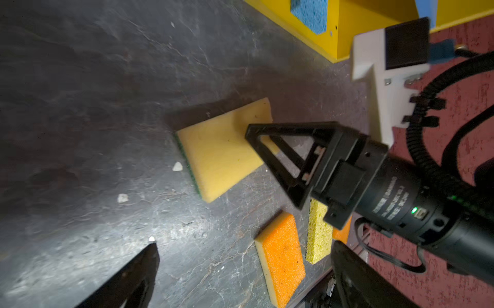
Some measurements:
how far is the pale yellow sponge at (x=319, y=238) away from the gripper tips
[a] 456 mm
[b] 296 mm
[b] 296 mm
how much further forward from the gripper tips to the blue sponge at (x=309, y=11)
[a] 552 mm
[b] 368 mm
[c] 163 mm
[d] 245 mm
[d] 245 mm
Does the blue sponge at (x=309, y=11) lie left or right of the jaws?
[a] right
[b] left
[a] right
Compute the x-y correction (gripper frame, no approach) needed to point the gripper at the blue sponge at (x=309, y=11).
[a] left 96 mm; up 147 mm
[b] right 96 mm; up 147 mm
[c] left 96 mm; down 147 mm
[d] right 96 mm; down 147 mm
[b] right 96 mm; up 147 mm
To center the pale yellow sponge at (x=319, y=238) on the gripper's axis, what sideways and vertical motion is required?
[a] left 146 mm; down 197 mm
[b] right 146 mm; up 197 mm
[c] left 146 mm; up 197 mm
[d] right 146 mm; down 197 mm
[d] right 146 mm; down 197 mm
